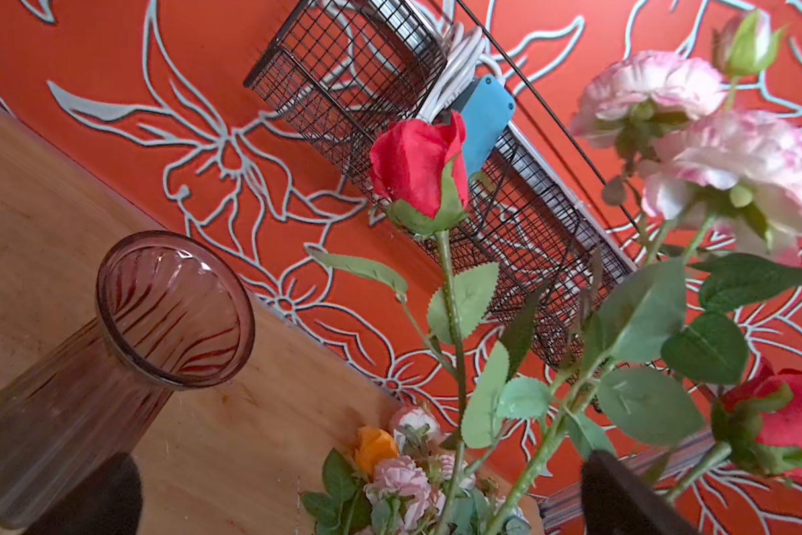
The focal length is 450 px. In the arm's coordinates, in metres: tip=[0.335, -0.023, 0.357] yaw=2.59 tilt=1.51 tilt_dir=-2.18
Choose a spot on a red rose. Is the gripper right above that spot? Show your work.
Red rose: pixel (410, 153)
Spot straight below the gripper: below the picture
Error right in the picture: about 0.021 m
Error up in the picture: about 0.159 m
Picture right, in the arm's axes = (cos(yaw), sin(yaw)) = (cos(2.59), sin(2.59)) = (-0.852, 0.524)
Picture up, in the arm's axes = (-sin(yaw), cos(yaw)) = (-0.524, -0.852)
Move = error right * picture right + error up * picture up = 0.021 * (-0.852, 0.524) + 0.159 * (-0.524, -0.852) = (-0.101, -0.124) m
Goal = tip + move = (0.335, -0.023) + (-0.101, -0.124) = (0.234, -0.147) m
Length of the move = sqrt((-0.101)^2 + (-0.124)^2) = 0.160 m
Lined up (within 0.02 m)? 0.160 >= 0.02, so no
